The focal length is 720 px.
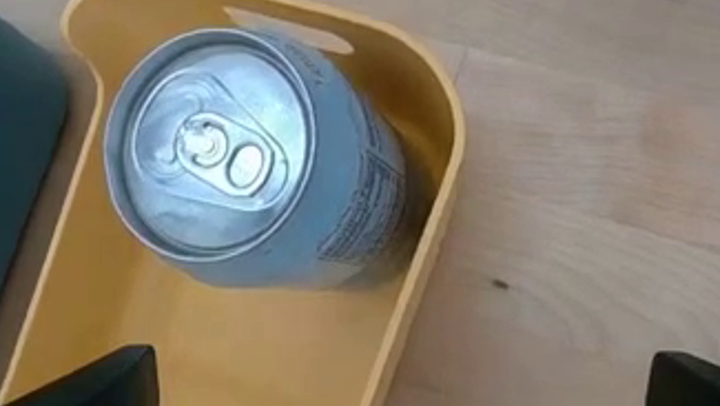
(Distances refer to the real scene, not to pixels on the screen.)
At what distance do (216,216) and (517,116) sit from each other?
0.147 metres

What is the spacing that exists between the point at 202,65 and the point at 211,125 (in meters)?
0.015

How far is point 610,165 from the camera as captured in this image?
262 millimetres

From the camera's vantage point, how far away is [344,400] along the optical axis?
27.2 cm

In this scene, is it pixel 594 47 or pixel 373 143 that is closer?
pixel 373 143

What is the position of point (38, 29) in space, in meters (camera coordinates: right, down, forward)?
(-0.152, -0.081, 0.338)

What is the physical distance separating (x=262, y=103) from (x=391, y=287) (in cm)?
12.7

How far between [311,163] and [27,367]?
16.8 cm

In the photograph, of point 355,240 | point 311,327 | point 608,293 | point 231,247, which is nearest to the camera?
point 231,247

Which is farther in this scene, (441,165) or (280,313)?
(280,313)

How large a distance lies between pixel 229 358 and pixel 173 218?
0.136m

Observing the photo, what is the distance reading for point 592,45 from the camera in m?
0.269

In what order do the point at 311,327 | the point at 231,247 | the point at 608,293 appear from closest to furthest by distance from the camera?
the point at 231,247, the point at 608,293, the point at 311,327

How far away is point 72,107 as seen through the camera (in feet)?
1.067

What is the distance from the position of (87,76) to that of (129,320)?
11.4 centimetres

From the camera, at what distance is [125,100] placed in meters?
0.174

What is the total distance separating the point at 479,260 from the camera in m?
0.269

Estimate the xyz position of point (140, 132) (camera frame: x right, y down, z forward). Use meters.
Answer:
(-0.052, -0.017, 0.170)

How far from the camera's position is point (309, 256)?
17.1cm

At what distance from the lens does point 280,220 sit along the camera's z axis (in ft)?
0.525

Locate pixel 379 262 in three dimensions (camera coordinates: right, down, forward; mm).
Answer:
(6, 19, 228)

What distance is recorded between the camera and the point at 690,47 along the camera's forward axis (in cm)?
26.0

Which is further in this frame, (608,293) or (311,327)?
(311,327)
